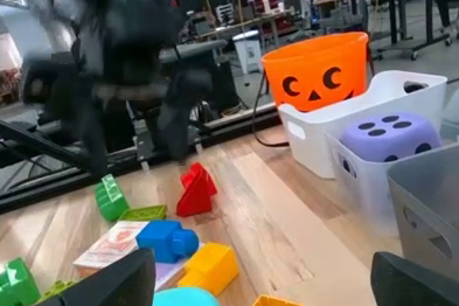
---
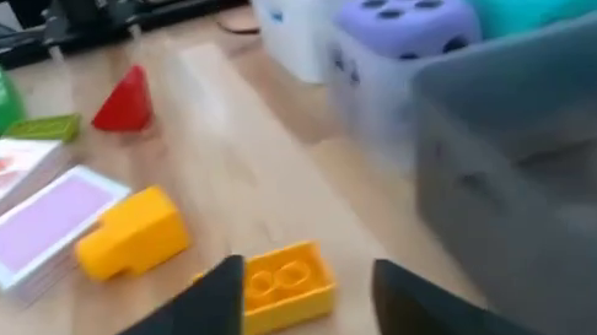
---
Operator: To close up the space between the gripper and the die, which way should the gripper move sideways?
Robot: right
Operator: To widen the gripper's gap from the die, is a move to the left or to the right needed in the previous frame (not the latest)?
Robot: left
